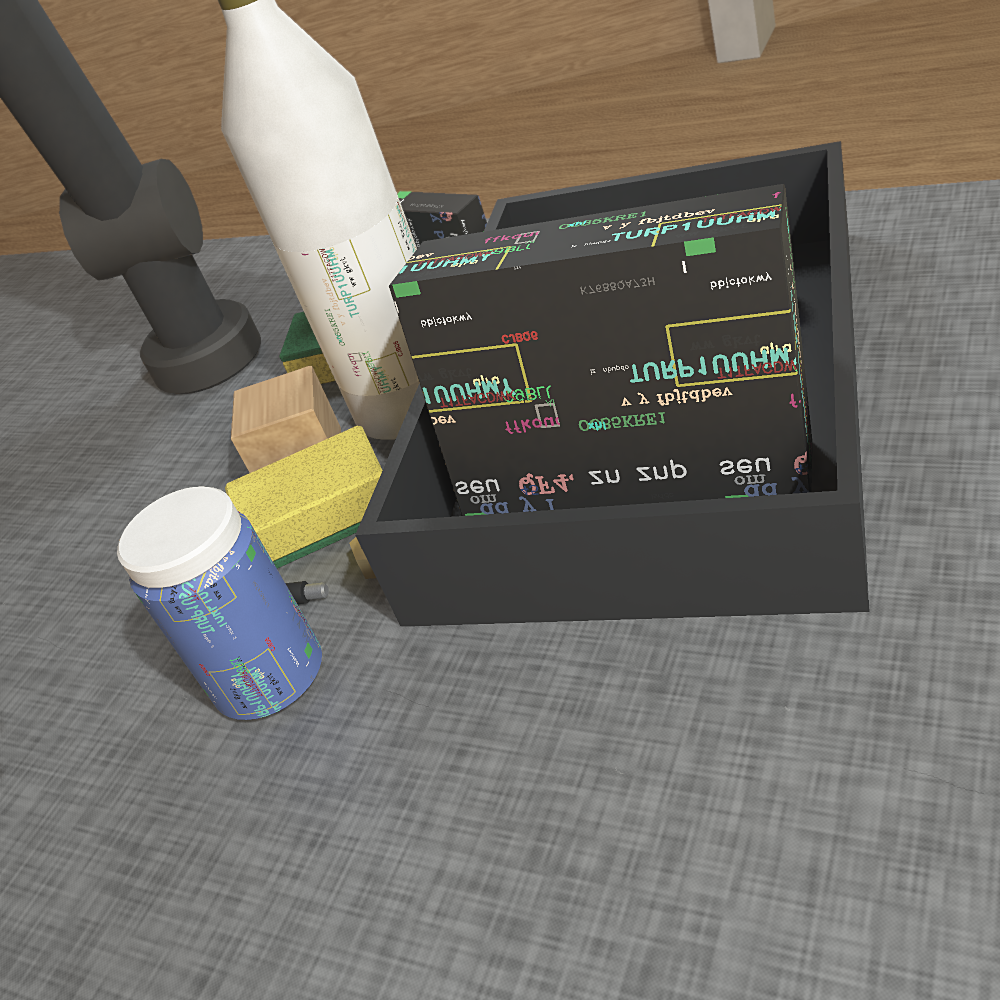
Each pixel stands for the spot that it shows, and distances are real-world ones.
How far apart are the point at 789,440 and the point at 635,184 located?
31.3cm

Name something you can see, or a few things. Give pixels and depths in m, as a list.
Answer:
- sponge (309, 495): 0.694 m
- cube (281, 418): 0.728 m

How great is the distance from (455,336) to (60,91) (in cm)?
37.2

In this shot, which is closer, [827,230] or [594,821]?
[594,821]

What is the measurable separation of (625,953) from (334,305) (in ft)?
1.440

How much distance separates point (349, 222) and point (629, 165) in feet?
7.057

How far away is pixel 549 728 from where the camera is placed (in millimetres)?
547

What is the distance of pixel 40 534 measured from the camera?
815 millimetres

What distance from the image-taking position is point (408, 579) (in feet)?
1.975

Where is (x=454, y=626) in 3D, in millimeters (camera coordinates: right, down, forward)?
(-26, 73, 620)

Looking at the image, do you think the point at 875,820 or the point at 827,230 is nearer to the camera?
the point at 875,820

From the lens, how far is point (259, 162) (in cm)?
64.9

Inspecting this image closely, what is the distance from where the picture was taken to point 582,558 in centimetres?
56.2

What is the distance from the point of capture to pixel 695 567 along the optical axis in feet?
1.804

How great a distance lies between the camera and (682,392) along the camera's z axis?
0.581 meters

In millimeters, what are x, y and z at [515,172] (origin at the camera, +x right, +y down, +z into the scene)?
(41, -860, 2839)

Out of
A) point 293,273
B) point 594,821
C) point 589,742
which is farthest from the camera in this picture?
point 293,273

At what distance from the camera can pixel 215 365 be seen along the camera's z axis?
899mm
